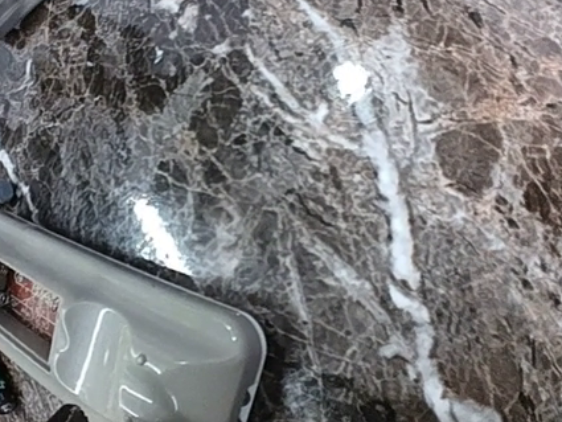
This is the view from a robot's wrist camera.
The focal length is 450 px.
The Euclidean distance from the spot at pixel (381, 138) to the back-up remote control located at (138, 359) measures 79 mm.
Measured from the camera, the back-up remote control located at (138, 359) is 100 mm away.
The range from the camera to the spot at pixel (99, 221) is 143 mm.
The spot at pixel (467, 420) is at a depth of 91 mm.
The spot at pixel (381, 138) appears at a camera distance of 108 mm.
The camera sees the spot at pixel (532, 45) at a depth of 94 mm.
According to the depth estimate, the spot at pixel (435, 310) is 98 mm from the camera.
